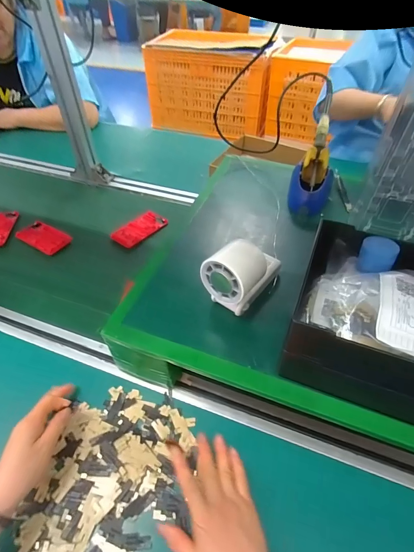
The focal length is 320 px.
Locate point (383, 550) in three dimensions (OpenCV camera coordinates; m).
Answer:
(0.262, 0.405, 0.480)

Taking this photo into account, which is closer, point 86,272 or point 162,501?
point 162,501

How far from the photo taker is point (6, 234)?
2.297 ft

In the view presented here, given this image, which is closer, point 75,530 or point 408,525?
point 75,530

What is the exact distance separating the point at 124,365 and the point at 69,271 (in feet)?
0.843

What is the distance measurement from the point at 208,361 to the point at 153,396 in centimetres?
13.1

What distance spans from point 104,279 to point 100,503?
361mm

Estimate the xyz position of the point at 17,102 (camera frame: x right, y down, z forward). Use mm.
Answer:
(-633, -577, 1082)

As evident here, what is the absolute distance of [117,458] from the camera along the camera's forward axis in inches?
15.91

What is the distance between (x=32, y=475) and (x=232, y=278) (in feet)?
0.989

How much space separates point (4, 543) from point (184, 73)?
5.867ft

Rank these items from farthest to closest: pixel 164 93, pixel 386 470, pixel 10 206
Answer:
1. pixel 164 93
2. pixel 10 206
3. pixel 386 470

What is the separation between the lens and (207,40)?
1603 millimetres

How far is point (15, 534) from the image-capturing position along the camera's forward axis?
36.1cm

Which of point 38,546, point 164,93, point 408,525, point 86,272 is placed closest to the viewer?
point 38,546

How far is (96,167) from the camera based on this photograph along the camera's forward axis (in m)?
0.823

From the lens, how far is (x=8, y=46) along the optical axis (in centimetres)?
95.3

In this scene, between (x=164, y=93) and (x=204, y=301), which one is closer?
(x=204, y=301)

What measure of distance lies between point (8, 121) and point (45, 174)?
29.8cm

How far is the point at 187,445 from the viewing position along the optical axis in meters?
0.420

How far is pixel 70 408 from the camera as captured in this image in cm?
41.6

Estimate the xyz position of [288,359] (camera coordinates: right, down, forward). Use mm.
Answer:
(93, 95, 371)

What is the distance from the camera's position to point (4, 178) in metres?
0.900
